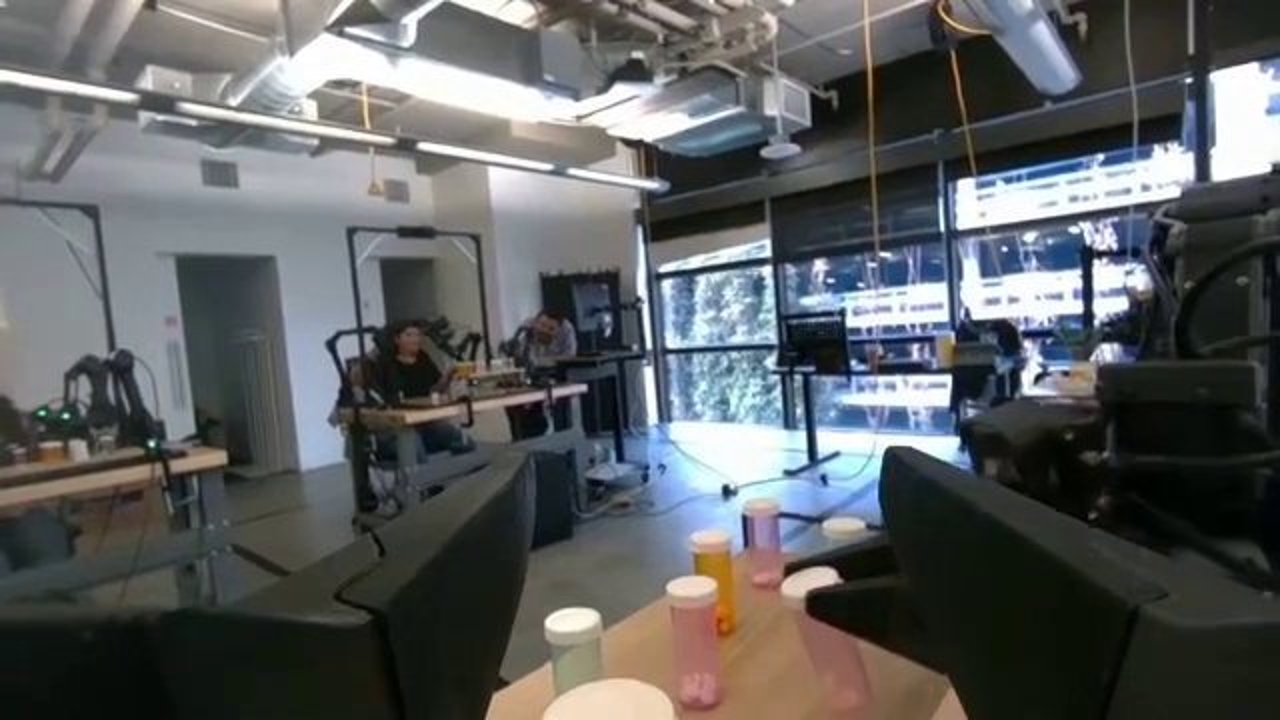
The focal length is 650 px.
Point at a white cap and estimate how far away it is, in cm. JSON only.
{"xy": [575, 627], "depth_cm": 30.1}
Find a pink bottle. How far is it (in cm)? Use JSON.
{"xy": [833, 651], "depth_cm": 31.0}
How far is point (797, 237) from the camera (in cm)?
481.3
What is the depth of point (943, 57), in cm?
416.1
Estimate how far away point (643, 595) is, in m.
2.709
